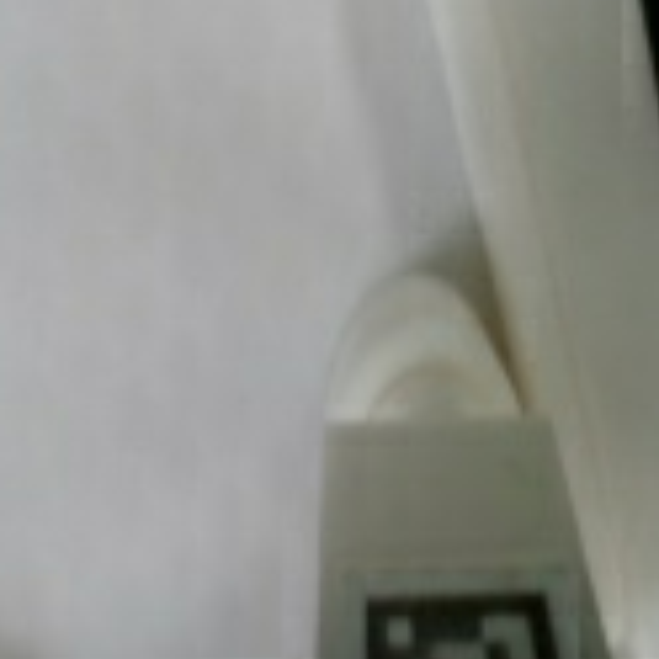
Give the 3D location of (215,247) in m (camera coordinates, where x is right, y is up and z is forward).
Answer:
(-0.020, 0.008, 0.151)

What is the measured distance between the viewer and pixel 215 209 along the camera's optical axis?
0.492ft

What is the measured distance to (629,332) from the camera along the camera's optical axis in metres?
0.128

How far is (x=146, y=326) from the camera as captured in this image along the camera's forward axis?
0.499 ft

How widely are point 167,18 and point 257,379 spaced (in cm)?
3.8

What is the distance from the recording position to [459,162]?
149mm

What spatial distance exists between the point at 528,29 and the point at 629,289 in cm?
2.8

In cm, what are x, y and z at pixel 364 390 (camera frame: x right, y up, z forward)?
(0.6, -0.6, 14.8)

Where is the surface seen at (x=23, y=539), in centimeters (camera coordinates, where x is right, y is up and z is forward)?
(-5.4, -2.1, 15.6)

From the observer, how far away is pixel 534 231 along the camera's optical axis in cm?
12.7

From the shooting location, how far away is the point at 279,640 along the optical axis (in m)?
0.159

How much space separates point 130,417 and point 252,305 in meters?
0.024

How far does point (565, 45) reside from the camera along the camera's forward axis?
12.3 centimetres

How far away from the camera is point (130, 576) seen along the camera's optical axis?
157mm

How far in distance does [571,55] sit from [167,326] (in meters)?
0.075

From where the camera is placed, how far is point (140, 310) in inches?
5.97

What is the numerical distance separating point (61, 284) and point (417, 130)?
6.4cm

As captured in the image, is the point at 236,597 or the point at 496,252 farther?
the point at 236,597

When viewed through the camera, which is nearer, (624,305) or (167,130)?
(624,305)

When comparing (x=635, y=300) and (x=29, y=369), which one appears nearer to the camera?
(x=635, y=300)

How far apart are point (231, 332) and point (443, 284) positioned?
0.038 meters
